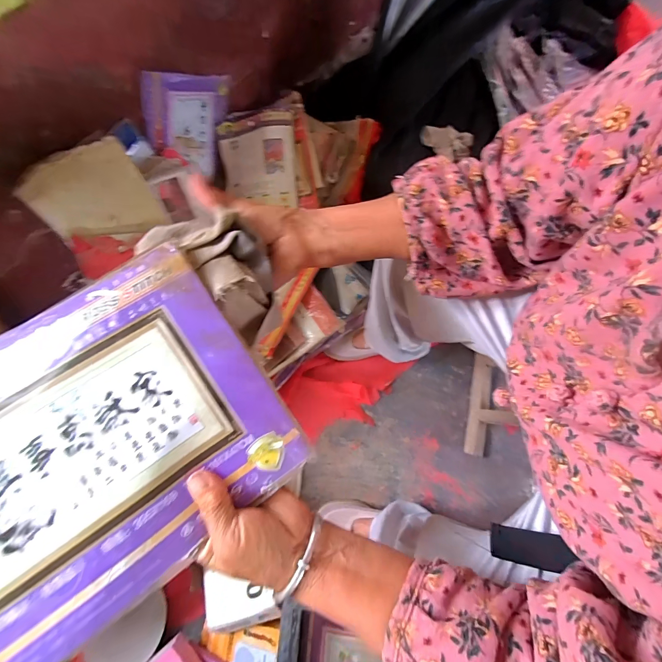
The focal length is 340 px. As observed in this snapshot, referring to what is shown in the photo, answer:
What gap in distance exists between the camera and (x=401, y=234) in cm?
31.6

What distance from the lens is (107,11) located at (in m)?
0.550

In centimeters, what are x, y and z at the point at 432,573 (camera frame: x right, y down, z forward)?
(7.2, 17.3, 25.2)

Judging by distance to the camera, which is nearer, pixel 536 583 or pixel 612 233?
pixel 612 233

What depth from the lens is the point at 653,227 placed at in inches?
7.58

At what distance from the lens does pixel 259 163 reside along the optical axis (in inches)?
32.51

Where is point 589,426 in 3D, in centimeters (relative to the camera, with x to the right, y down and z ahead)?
(16.5, 6.0, 22.6)

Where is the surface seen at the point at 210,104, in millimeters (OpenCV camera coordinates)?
(-287, -533, 779)

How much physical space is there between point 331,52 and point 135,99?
613 mm

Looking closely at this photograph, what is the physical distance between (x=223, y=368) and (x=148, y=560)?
135mm

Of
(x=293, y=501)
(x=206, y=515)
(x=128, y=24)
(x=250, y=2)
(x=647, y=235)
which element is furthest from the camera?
(x=250, y=2)

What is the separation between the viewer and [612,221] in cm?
20.7

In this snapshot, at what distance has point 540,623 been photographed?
0.221 metres

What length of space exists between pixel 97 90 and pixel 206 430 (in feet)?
2.354

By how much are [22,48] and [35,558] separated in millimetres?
701

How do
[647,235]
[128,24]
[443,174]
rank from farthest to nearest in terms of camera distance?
1. [128,24]
2. [443,174]
3. [647,235]

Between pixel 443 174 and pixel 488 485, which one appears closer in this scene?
pixel 443 174

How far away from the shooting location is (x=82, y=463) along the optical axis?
0.229 metres

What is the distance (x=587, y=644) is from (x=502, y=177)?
30.3cm

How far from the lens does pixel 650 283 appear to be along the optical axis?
179 millimetres

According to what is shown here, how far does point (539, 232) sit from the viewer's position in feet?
0.855

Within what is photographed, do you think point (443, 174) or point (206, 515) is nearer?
point (206, 515)

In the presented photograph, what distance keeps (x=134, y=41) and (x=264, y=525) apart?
82.3 centimetres
